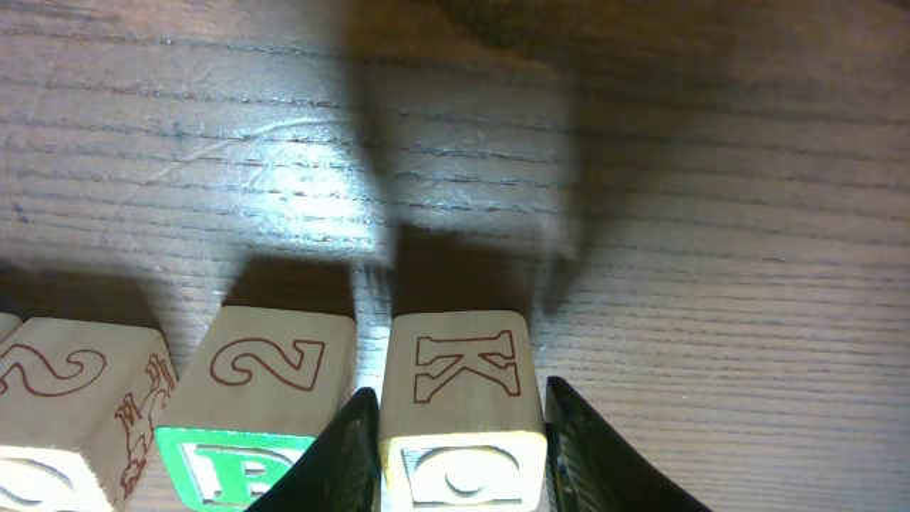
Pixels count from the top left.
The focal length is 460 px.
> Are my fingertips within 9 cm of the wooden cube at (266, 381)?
yes
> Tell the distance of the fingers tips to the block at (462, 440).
That's about 0.6 in.
